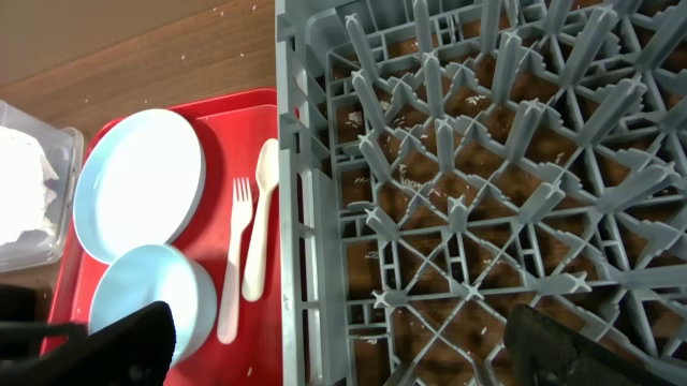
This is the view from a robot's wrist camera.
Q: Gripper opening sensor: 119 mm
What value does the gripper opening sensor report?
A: The gripper opening sensor reports 119 mm.
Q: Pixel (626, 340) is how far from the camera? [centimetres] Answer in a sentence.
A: Seen from the camera, pixel (626, 340) lies at a depth of 22.0 centimetres.
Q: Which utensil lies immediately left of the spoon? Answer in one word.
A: Fork
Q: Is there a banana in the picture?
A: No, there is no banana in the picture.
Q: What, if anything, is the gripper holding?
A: The gripper is not holding anything.
